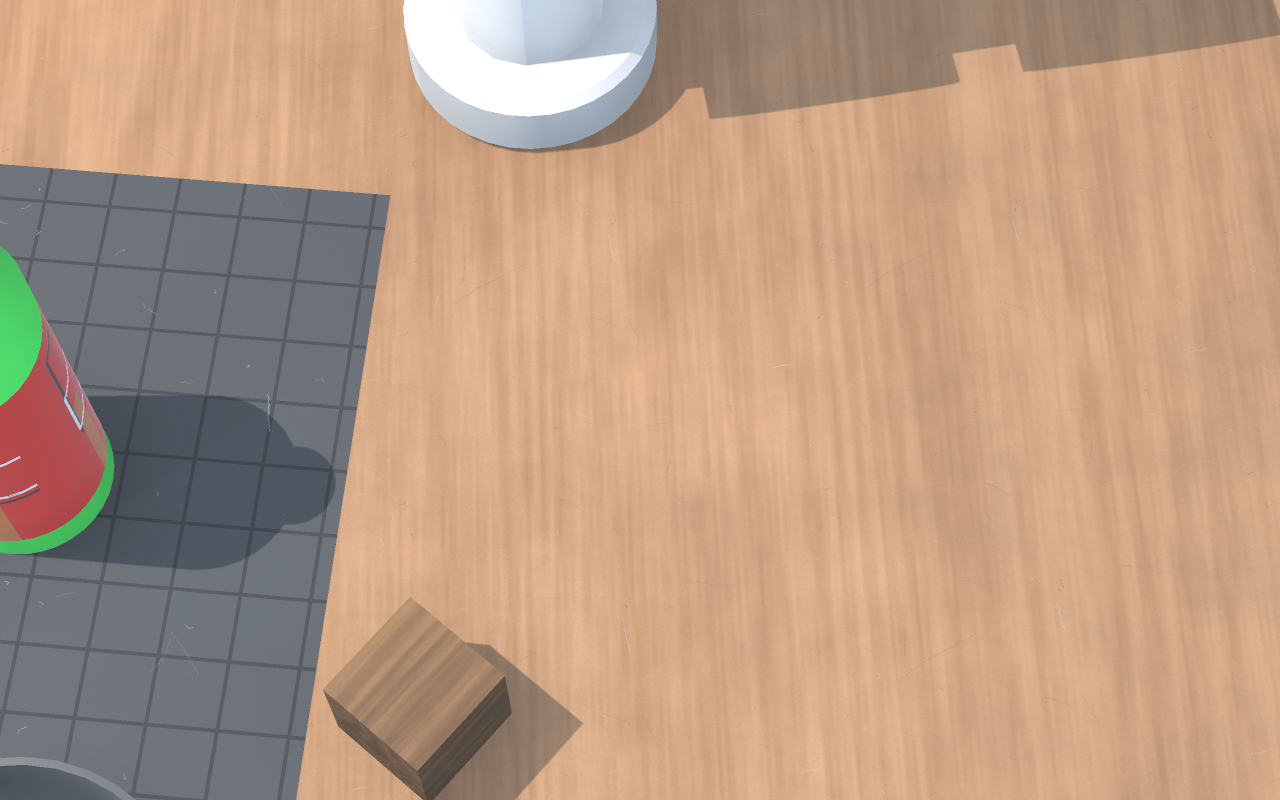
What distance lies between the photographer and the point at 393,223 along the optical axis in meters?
1.026

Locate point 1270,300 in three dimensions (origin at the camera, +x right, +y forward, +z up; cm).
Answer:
(26.4, 100.9, 4.2)

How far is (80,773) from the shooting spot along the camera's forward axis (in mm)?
870

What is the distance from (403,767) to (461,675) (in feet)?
0.134

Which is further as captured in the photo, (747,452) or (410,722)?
(747,452)

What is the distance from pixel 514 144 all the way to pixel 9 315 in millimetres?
270

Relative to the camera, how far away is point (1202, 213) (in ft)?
3.366

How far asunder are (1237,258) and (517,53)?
31.6cm

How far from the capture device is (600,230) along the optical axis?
3.360 feet

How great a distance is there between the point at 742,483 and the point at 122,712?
10.28 inches

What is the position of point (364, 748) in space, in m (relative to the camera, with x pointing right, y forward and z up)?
(-0.106, 0.930, -0.135)

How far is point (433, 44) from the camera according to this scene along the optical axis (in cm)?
102.2

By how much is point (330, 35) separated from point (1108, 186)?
0.346m

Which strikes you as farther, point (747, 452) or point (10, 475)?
point (747, 452)

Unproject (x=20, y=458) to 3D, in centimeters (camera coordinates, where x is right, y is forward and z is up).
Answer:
(-22.9, 89.1, -2.2)

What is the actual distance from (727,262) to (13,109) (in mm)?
320

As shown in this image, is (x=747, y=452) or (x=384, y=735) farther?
(x=747, y=452)

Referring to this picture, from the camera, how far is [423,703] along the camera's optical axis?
88.9cm

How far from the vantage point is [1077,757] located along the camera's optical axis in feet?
3.045

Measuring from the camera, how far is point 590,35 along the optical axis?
3.356 ft

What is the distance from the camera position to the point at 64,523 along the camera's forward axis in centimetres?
95.3
